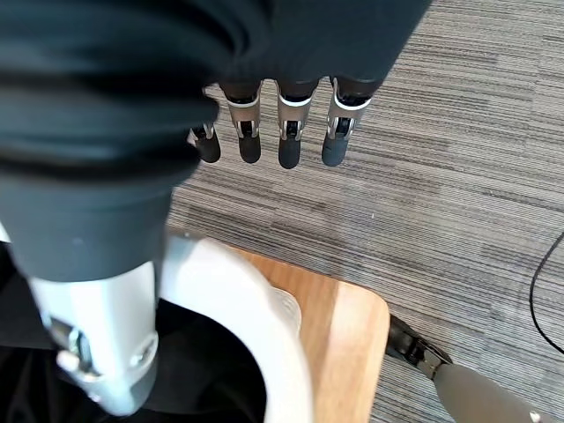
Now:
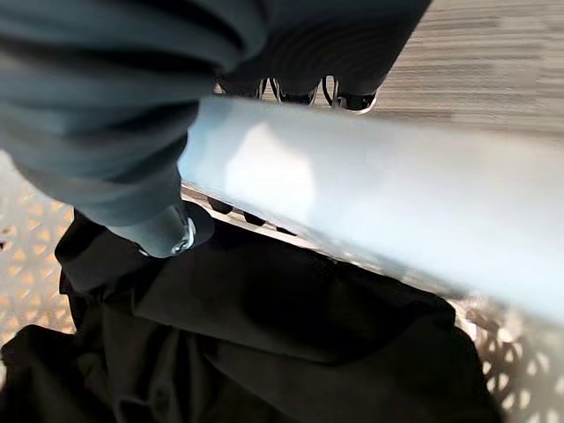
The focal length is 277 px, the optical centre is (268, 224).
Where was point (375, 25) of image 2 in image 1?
on the gripper
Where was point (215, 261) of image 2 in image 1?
hidden
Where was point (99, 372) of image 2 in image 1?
out of view
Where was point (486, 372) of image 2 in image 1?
out of view
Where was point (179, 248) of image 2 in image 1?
on the gripper
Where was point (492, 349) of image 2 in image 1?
out of view
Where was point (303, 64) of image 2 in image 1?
on the gripper
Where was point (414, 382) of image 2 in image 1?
out of view
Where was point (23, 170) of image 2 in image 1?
on the gripper
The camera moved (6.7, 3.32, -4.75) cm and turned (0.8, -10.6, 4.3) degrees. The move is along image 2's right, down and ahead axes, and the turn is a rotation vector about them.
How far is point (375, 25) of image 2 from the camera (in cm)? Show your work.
In image 1: it moves with the camera, so can't triangulate
Depth by eye ~ 6.0 cm
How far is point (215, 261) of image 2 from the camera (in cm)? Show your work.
In image 1: hidden, so can't triangulate
Depth by eye ~ 15.6 cm
